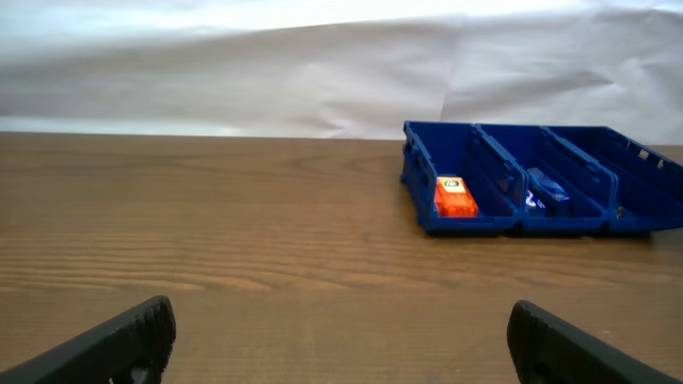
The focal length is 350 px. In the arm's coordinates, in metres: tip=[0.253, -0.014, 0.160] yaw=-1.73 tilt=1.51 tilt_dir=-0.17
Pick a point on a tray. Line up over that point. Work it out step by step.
Tray: pixel (482, 170)
Where the gripper would land: below the image
Offset right in the image ~ 0.175 m
Offset up in the image ~ 0.340 m
Image right, in the arm's axes = (cos(yaw), sin(yaw)) = (cos(-1.73), sin(-1.73)) = (-0.159, -0.987)
Image up, in the arm's axes = (-sin(yaw), cos(yaw)) = (0.987, -0.159)
Move = offset right * image right + offset up * image up = 0.175 * (-0.159, -0.987) + 0.340 * (0.987, -0.159) = (0.308, -0.227) m
Target = tip + move = (0.253, -0.014) + (0.308, -0.227) = (0.561, -0.241) m
Length of the move = sqrt(0.308**2 + (-0.227)**2) = 0.383 m
Lined up before moving (within 0.02 m)? 0.383 >= 0.02, so no
